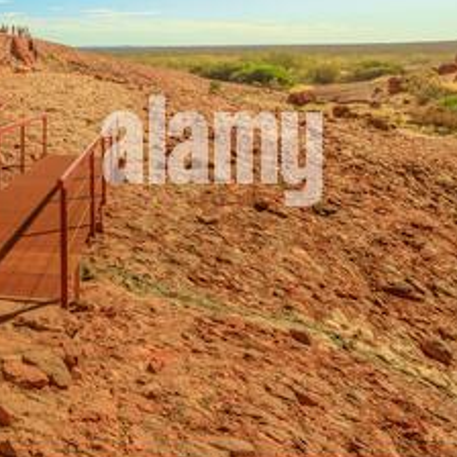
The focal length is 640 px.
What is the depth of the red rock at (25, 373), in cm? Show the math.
Opposite edges: (1, 364), (48, 384)
True size ~ 37.8 cm
Apparent size = sqrt((48 - 1)**2 + (384 - 364)**2) = 51 px
Depth = focal length * true size / apparent size = 640 * 37.8 / 51 = 474.4 cm
